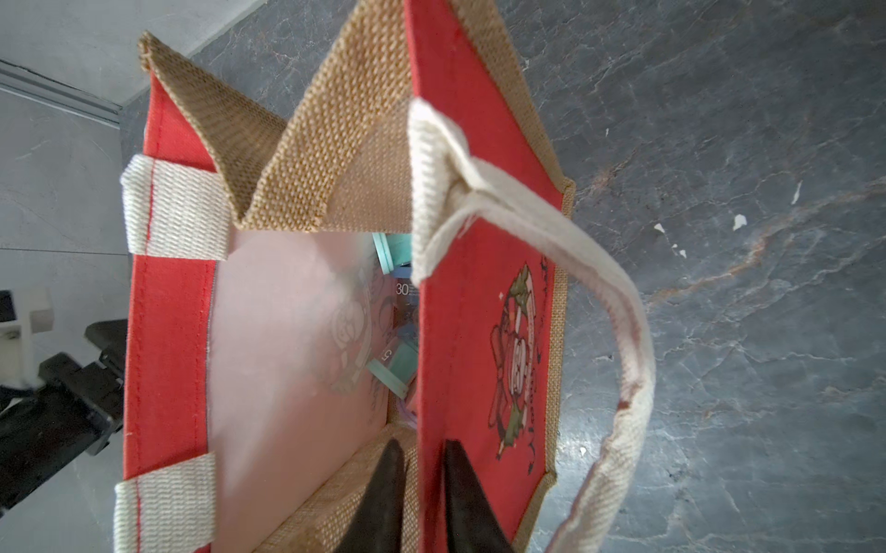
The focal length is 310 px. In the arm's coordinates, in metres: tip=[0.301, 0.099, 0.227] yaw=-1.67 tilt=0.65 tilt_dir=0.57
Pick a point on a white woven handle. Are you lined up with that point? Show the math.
White woven handle: pixel (463, 189)
Spot straight below the gripper: (430, 453)
Gap right in the image: about 0.018 m
Gap up in the image: about 0.067 m
Image right, in the arm's axes = (cos(yaw), sin(yaw)) = (cos(-1.67), sin(-1.67)) = (-0.099, -0.995)
Image up, in the arm's axes = (-sin(yaw), cos(yaw)) = (0.995, -0.099)
Move = gap right * image right + gap up * image up = 0.018 * (-0.099, -0.995) + 0.067 * (0.995, -0.099) = (0.065, -0.025) m
New position = tip + move = (0.301, 0.099) + (0.065, -0.025) = (0.366, 0.074) m
Length of the move = sqrt(0.065^2 + (-0.025)^2) = 0.070 m
Lined up (within 0.02 m)? 0.070 >= 0.02, so no
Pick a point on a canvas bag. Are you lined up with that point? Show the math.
Canvas bag: pixel (376, 160)
Spot straight below the gripper: (430, 453)
Gap right in the image: about -0.018 m
Gap up in the image: about 0.086 m
Image right, in the arm's axes = (cos(yaw), sin(yaw)) = (cos(-1.67), sin(-1.67)) = (-0.099, -0.995)
Image up, in the arm's axes = (-sin(yaw), cos(yaw)) = (0.995, -0.099)
Move = gap right * image right + gap up * image up = -0.018 * (-0.099, -0.995) + 0.086 * (0.995, -0.099) = (0.087, 0.009) m
New position = tip + move = (0.301, 0.099) + (0.087, 0.009) = (0.388, 0.108) m
Length of the move = sqrt(0.087^2 + 0.009^2) = 0.087 m
Lined up (within 0.02 m)? 0.087 >= 0.02, so no
